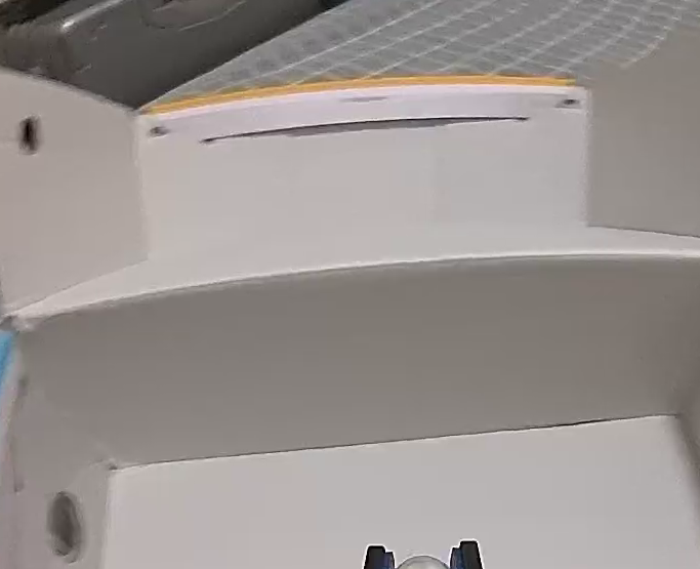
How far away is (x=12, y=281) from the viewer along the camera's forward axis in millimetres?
256

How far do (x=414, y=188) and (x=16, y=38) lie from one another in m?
0.612

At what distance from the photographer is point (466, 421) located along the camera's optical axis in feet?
1.035

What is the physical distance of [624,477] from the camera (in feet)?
0.969

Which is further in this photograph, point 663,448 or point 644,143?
point 644,143

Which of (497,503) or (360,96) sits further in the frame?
(360,96)

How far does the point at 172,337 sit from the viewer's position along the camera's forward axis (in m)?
0.264

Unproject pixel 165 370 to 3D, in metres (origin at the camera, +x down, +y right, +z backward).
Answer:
(0.036, -0.084, -0.277)

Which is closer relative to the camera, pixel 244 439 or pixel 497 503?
pixel 497 503

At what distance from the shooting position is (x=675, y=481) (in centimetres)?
28.9

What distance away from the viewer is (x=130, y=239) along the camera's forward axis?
429 mm

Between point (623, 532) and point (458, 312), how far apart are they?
5.51 inches

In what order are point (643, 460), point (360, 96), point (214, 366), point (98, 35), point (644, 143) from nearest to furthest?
point (214, 366)
point (643, 460)
point (644, 143)
point (360, 96)
point (98, 35)

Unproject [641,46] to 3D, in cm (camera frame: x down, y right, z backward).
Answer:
(-34.6, 38.0, -76.1)

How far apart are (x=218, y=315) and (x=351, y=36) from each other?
2.103ft

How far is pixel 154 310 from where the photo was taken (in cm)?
25.2

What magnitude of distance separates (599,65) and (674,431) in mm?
554

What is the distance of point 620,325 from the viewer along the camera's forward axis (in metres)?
0.271

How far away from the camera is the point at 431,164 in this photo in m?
0.465

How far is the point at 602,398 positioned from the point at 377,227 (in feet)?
0.720

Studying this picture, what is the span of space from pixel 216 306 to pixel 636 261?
0.174 m

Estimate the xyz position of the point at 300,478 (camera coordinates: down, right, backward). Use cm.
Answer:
(9.8, -2.6, -31.3)

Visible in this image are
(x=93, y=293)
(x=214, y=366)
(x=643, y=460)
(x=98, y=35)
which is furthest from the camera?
(x=98, y=35)
